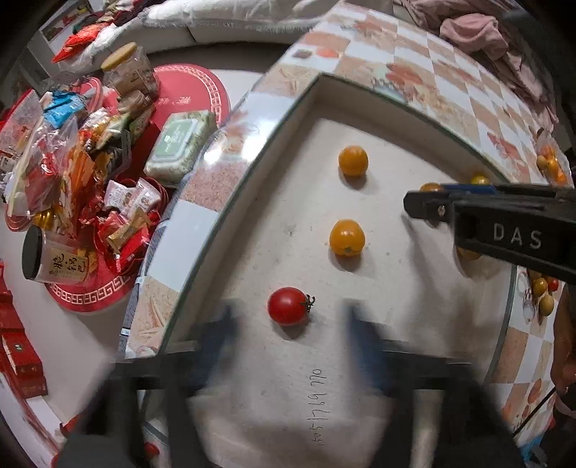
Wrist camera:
What is the distance between the red cherry tomato at pixel column 288, row 306 and the wipes pack at pixel column 179, row 143, measured point to point? Use a full sentence.
The distance of the red cherry tomato at pixel column 288, row 306 from the wipes pack at pixel column 179, row 143 is about 0.341 meters.
Please work out how wide the red cherry tomato at pixel column 288, row 306 is. Use a full sentence.
The red cherry tomato at pixel column 288, row 306 has a width of 0.023 meters.
Which one is closer to the lens, the shallow white tray at pixel column 324, row 97 or the red cherry tomato at pixel column 288, row 306, in this image? Use a full sentence.
Measured from the camera, the closer of the shallow white tray at pixel column 324, row 97 and the red cherry tomato at pixel column 288, row 306 is the red cherry tomato.
